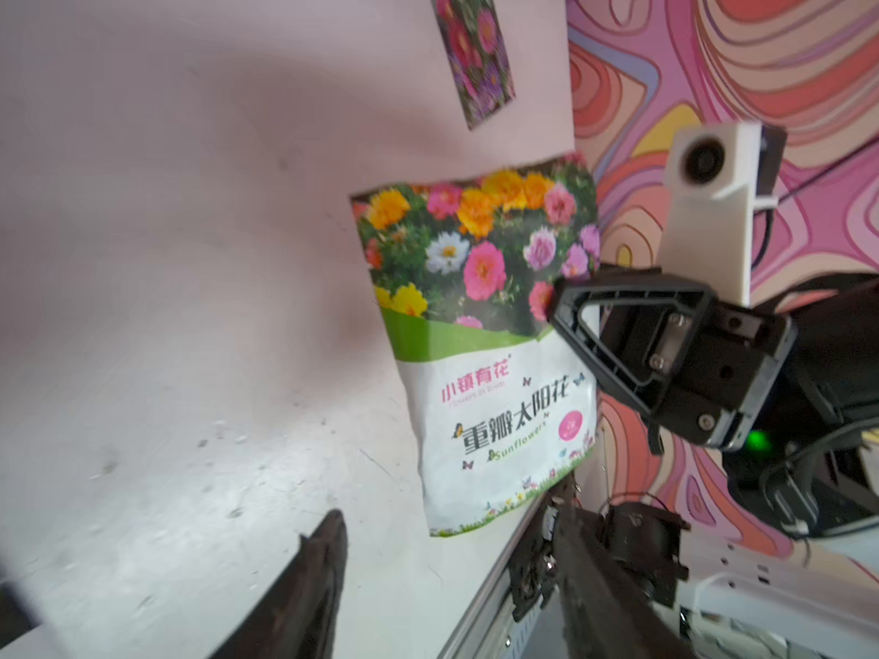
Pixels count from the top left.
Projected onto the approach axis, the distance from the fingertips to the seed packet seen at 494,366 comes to 0.07 metres.
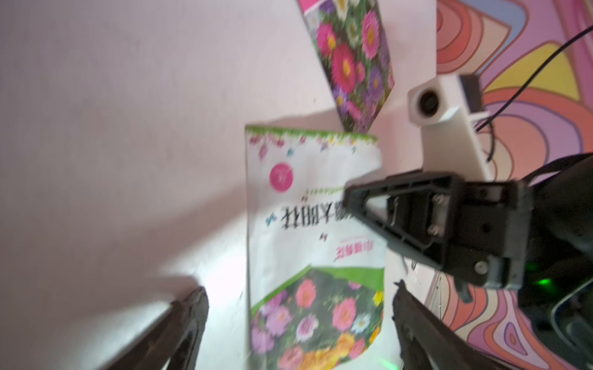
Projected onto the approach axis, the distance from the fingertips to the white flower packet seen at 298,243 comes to 0.04 metres.
